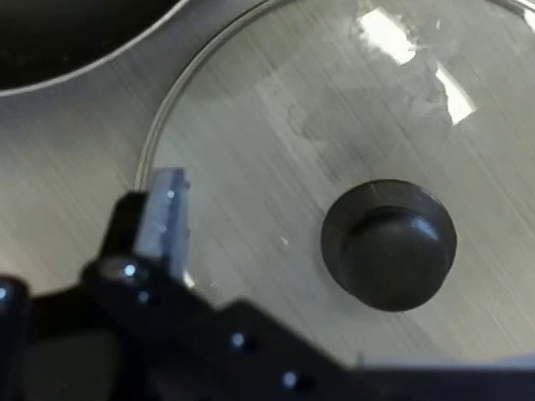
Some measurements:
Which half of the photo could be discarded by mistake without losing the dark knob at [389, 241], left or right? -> left
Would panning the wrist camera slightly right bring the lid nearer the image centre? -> yes
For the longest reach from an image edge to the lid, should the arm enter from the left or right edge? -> left
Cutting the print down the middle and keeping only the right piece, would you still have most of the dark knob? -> yes
